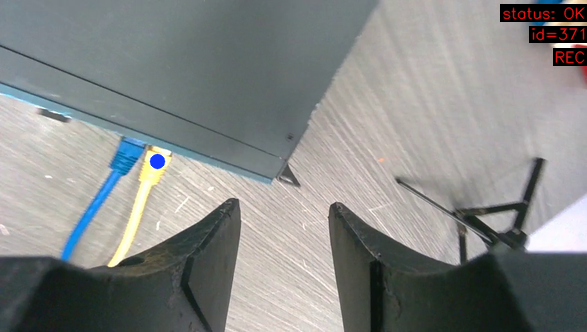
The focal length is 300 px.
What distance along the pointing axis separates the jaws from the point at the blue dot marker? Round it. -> Close to 0.03 m.
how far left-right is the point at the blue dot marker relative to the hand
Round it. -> 0.07 m to the left or so.
